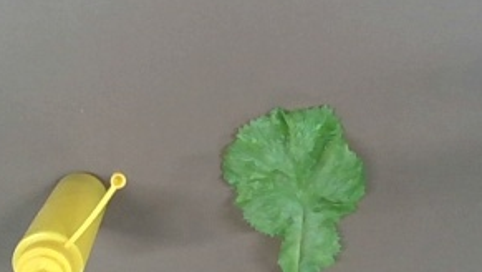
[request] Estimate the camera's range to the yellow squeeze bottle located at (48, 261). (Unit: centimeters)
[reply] 42.0 cm
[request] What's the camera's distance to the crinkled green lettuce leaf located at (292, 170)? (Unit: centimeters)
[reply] 55.8 cm
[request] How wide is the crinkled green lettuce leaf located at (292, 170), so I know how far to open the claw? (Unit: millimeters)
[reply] 110 mm
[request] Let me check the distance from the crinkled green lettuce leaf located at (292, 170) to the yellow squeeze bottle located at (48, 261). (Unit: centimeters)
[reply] 22.8 cm
